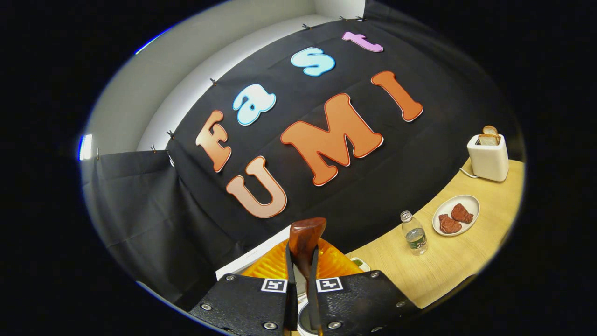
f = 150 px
For the wooden spoon at (305,240) and the spot at pixel (281,108), whose distance to the camera is larger?
the spot at pixel (281,108)
From where this photo was taken, how far away is the spot at pixel (235,150)? No need to be exact.
around 700 millimeters
how far away is the spot at pixel (211,108) from the camera in this shot
No need to be exact.
around 708 millimeters
Which is the more faraway one, the spot at pixel (396,233) or the spot at pixel (277,211)?
the spot at pixel (277,211)
Find the depth of the spot at pixel (259,180). No need to be exact.
around 694 millimeters
What is the true 3D distance from the spot at pixel (277,211) to the wooden spoon at (305,240)? No need to be exact.
around 644 millimeters
